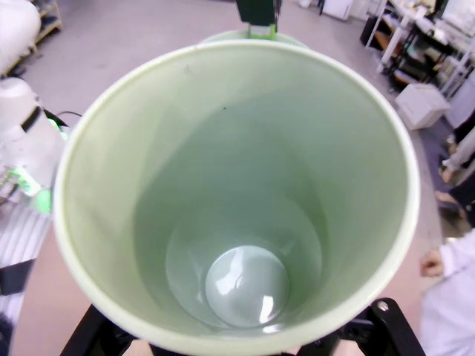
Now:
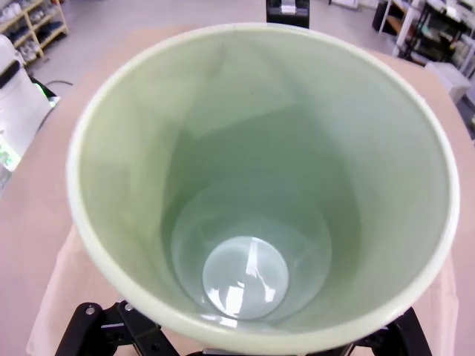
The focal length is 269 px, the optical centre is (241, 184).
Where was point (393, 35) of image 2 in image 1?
[380, 51]
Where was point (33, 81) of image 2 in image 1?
[48, 117]
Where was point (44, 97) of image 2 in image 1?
[58, 130]
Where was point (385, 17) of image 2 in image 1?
[373, 32]
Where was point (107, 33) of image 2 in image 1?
[100, 32]
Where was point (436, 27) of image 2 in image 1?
[421, 48]
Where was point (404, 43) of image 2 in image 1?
[390, 60]
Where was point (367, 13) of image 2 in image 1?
[356, 26]
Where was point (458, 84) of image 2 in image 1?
[437, 106]
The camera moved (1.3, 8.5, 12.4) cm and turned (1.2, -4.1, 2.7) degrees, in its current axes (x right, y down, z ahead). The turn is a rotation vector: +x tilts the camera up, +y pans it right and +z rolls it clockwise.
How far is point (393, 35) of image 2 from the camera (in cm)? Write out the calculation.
In image 1: (380, 51)
Lens distortion: too large to triangulate
Depth ≈ 224.6 cm
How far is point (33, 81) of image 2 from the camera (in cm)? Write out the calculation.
In image 1: (48, 117)
Lens distortion: too large to triangulate
Depth ≈ 38.7 cm
